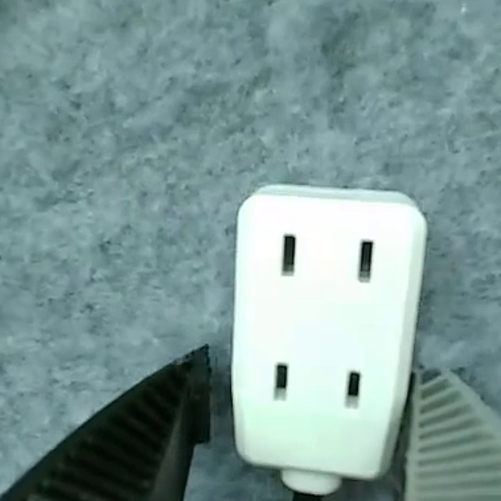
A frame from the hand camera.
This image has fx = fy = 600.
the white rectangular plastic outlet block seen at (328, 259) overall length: 5.7 cm
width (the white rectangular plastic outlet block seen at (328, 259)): 3.1 cm
